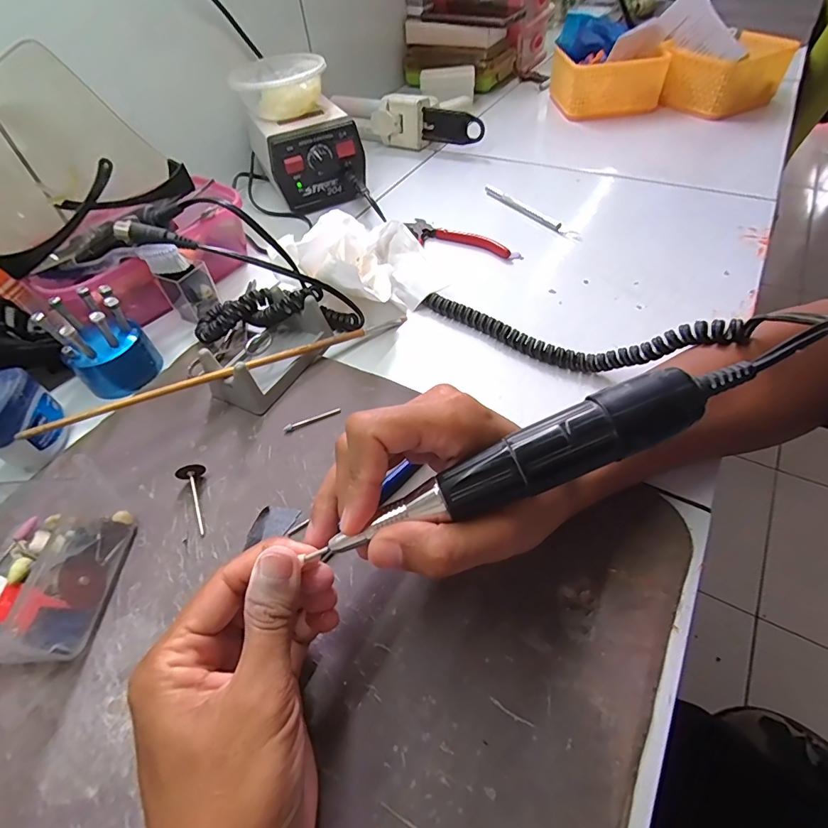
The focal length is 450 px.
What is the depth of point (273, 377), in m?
0.336
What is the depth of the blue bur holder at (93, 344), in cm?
35.4
